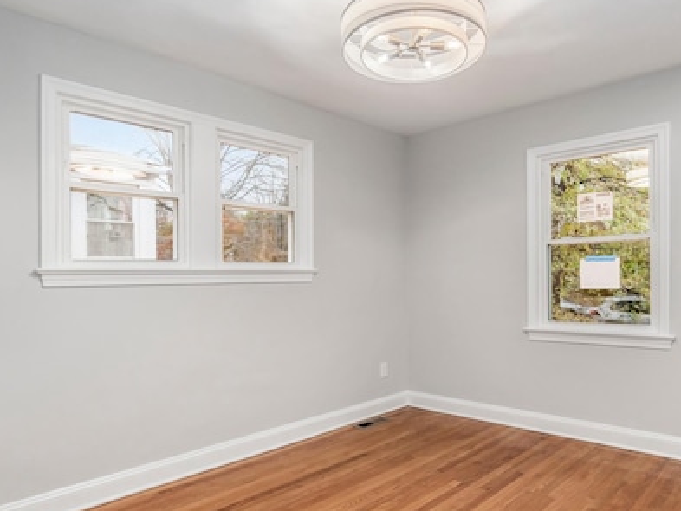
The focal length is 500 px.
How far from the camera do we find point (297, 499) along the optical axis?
9.10 ft

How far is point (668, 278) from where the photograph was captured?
3.14 m

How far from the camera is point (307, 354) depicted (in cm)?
394

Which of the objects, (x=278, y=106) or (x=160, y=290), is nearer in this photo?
(x=160, y=290)

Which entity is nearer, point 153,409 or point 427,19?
point 427,19

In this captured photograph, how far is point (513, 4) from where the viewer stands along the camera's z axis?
2.51 metres

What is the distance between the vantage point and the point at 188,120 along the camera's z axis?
339 centimetres

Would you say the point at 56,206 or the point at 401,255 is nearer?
the point at 56,206

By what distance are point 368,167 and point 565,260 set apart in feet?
6.11

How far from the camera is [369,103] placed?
3.97 metres

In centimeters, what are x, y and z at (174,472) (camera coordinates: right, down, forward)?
(-101, 135, 316)

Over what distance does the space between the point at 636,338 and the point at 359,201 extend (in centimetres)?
243

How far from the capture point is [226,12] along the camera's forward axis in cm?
274

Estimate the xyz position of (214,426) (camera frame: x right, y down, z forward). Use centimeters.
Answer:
(-82, 115, 338)

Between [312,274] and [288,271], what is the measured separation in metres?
0.24

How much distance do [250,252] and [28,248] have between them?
1.36 m

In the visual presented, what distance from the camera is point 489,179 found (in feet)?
13.8

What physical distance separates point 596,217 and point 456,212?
1213mm

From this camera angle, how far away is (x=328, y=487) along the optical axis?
9.55 ft

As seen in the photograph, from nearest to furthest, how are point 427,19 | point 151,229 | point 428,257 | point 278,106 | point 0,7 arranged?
1. point 427,19
2. point 0,7
3. point 151,229
4. point 278,106
5. point 428,257

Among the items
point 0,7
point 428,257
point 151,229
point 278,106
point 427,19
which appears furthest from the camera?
point 428,257

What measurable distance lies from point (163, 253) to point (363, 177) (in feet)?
6.10

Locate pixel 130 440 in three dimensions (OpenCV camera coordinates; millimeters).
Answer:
(-1206, 1091, 3022)
